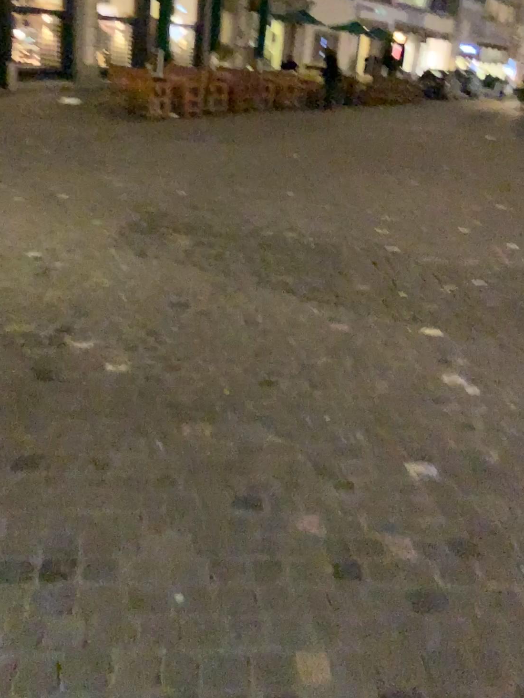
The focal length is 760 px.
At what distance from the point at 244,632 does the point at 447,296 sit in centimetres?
291

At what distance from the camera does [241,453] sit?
250 cm

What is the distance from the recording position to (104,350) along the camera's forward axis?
324cm

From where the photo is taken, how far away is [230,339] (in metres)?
3.45

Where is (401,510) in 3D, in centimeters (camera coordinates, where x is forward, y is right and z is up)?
(225, 41, -47)

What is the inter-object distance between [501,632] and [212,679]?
701mm

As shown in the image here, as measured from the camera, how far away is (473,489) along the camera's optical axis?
2392 millimetres

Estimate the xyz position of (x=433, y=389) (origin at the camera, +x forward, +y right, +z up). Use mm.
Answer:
(3072, 693, -163)

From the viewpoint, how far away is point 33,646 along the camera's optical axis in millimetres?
1670

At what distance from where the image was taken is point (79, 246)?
485cm

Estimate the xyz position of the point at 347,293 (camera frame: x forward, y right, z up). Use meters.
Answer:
(4.23, 0.48, 0.31)

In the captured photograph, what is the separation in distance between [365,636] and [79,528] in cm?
80

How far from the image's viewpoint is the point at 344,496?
2303 mm

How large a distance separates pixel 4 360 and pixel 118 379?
49cm

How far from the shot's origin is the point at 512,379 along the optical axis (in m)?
3.24

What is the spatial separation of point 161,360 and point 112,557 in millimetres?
1300

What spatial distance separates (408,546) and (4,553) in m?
1.06

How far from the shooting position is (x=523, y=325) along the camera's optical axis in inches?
155
